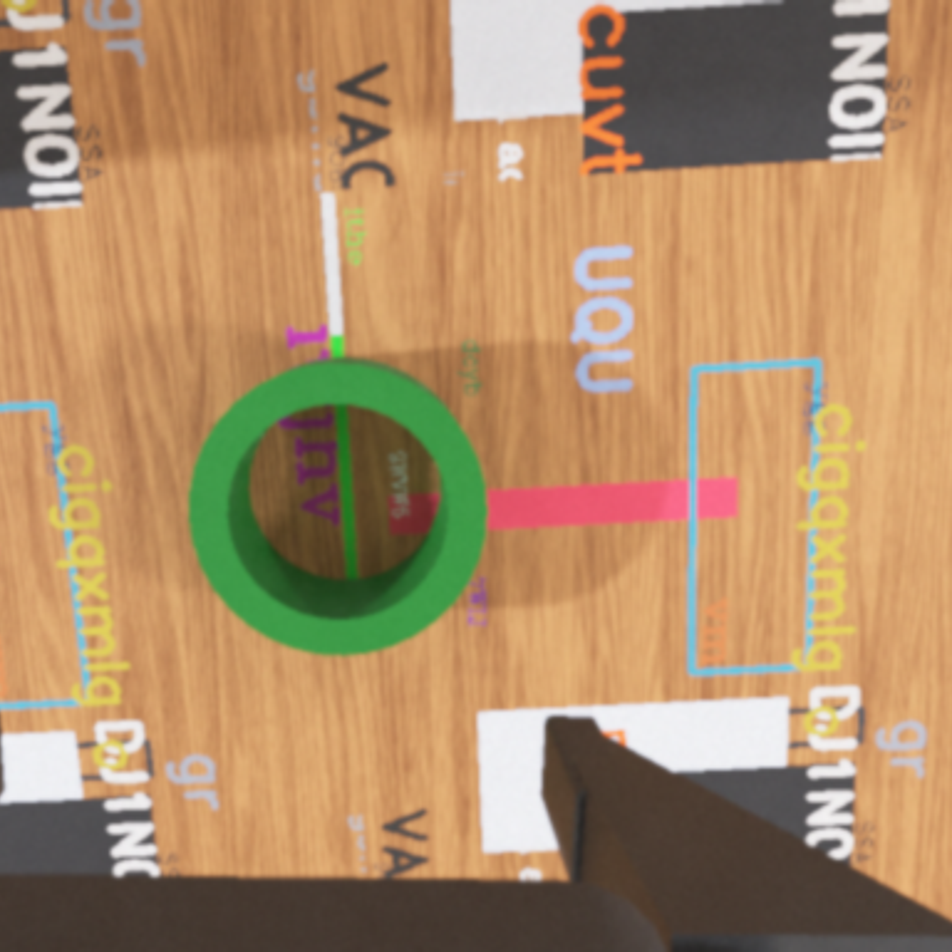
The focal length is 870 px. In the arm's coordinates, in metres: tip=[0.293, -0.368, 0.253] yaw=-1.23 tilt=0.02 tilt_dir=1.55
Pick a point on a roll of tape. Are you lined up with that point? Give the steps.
Roll of tape: at (311, 596)
Spot straight below the gripper: (340, 504)
Offset right in the image ≈ -0.009 m
Offset up in the image ≈ -0.029 m
Image right, in the arm's axes = (cos(yaw), sin(yaw)) = (cos(-1.23), sin(-1.23)) = (0.334, -0.942)
Image up, in the arm's axes = (-sin(yaw), cos(yaw)) = (0.942, 0.334)
Move = offset right × image right + offset up × image up = -0.009 × (0.334, -0.942) + (-0.029) × (0.942, 0.334) = (-0.030, -0.001) m
New position = tip + move = (0.293, -0.368) + (-0.030, -0.001) = (0.263, -0.369) m
Distance to move = √((-0.030)² + (-0.001)²) = 0.030 m
Lined up (within 0.02 m)? 0.030 ≥ 0.02, so no
